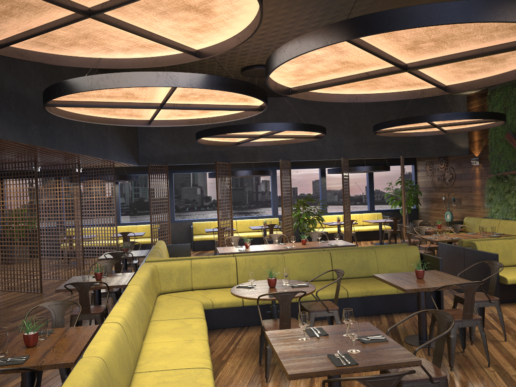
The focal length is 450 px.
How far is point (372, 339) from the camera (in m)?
3.386
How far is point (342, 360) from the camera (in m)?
3.027
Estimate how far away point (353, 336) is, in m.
3.119
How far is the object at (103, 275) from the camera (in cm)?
654.7
